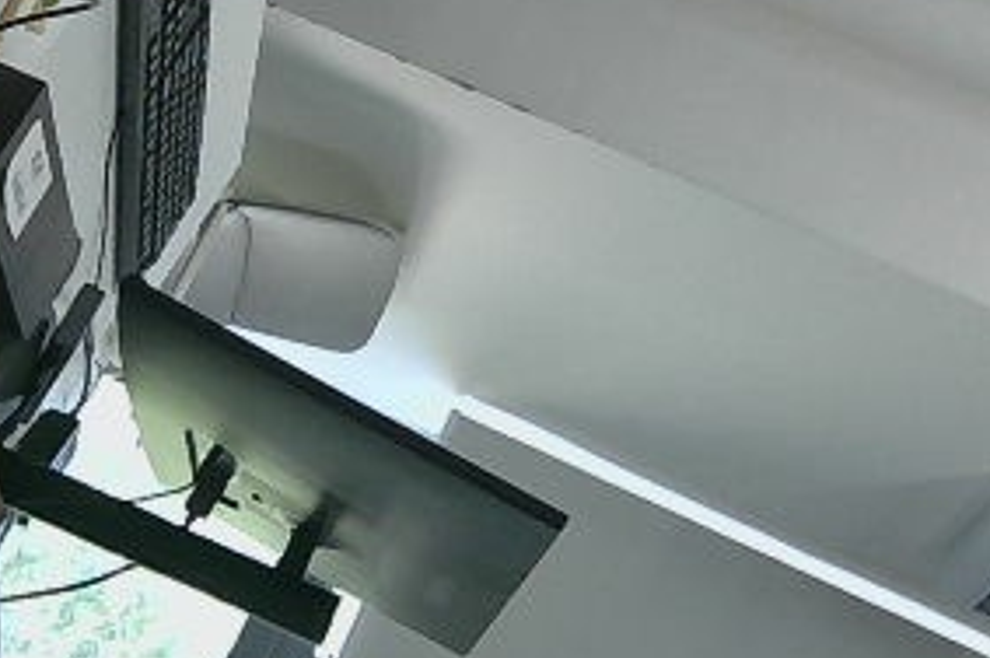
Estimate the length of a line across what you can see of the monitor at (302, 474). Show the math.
Physical span ≈ 31.4 cm
Opposite edges: (123, 376), (513, 590)
Span in pixels = √((513 - 123)² + (590 - 376)²) = 445 px
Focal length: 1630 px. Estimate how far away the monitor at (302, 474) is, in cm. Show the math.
Depth = focal length · physical span / span in pixels = 1630 · 31.4 / 445 = 115.0 cm
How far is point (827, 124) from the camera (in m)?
2.39
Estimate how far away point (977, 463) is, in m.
2.49
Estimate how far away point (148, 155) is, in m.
1.40
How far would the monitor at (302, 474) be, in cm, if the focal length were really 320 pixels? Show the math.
Depth = focal length · physical span / span in pixels = 320 · 31.4 / 445 = 22.6 cm
